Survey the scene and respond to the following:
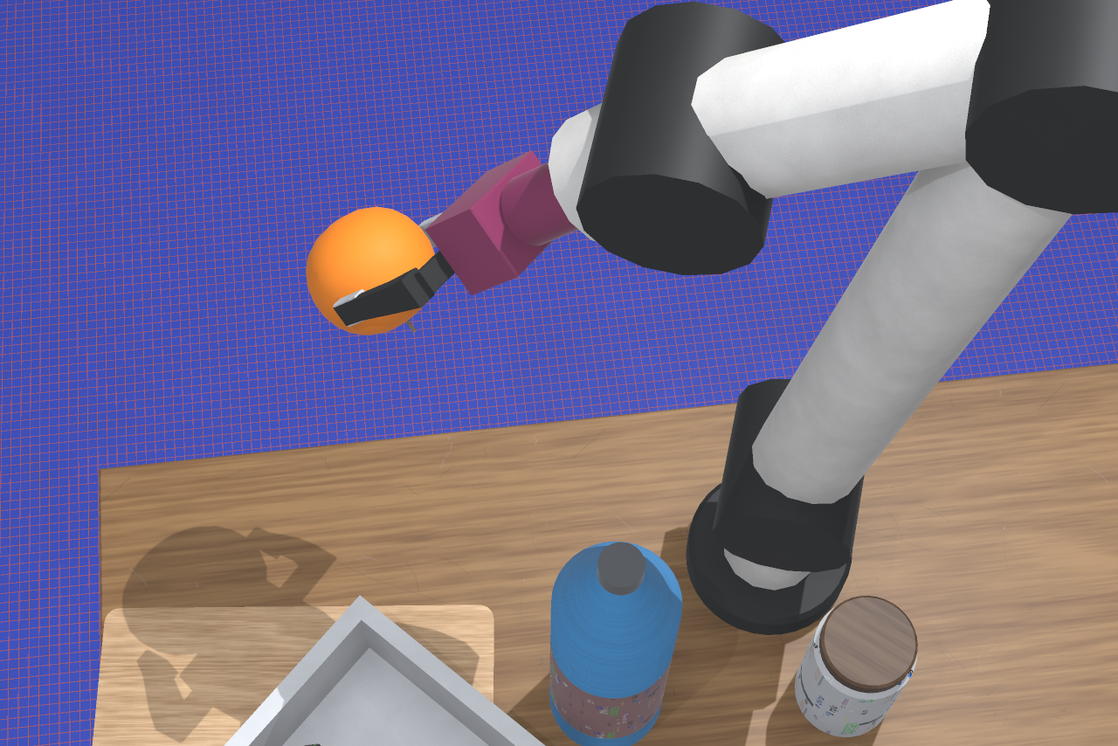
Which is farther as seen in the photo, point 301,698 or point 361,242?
point 301,698

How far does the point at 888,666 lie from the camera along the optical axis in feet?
4.274

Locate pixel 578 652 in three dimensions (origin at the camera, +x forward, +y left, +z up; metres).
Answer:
(1.204, -0.013, -0.184)

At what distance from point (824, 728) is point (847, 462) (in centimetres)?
30.7

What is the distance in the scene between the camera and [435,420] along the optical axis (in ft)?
7.375

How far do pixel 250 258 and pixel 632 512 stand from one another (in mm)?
996

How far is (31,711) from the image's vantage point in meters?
2.089

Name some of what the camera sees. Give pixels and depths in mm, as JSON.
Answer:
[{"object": "bottle", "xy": [611, 643], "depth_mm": 1188}]

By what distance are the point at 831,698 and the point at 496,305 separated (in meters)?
1.068

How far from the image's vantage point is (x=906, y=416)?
3.720 ft

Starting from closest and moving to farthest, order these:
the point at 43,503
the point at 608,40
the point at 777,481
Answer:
1. the point at 777,481
2. the point at 43,503
3. the point at 608,40

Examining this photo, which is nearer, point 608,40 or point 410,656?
point 410,656

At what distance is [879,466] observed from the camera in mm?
1515

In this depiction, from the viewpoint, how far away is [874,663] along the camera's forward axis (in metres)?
1.304

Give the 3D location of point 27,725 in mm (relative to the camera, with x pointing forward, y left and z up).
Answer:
(2082, 606, -402)

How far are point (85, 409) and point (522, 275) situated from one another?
570mm

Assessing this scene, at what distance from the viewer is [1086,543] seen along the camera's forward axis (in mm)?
1488

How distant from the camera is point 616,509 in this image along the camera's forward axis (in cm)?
149.7
